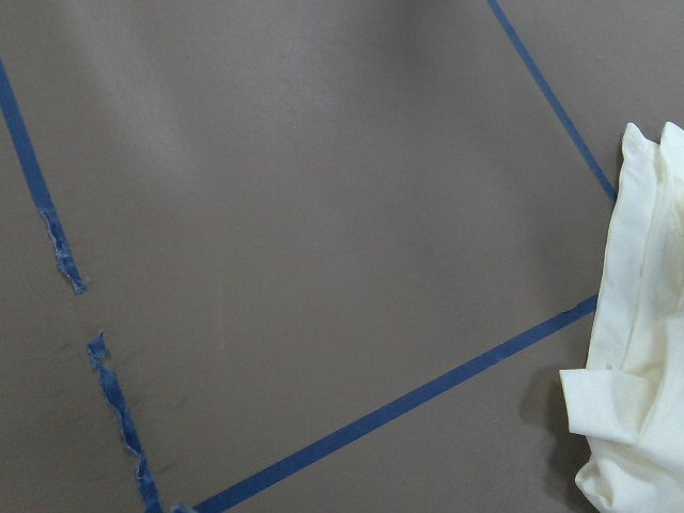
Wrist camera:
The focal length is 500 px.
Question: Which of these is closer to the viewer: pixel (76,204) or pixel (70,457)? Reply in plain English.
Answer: Closer: pixel (70,457)

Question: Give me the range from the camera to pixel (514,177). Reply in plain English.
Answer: About 39.3 centimetres.

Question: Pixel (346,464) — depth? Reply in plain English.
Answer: Approximately 29.9 centimetres.

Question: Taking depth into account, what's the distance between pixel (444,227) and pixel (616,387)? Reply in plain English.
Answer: That's roughly 15.9 centimetres.

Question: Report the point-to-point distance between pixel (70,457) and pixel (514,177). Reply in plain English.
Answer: About 35.4 centimetres apart.

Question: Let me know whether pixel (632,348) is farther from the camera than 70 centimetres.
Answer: no

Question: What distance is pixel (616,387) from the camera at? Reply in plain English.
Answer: Roughly 33.6 centimetres.

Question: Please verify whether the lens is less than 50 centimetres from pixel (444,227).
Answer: yes

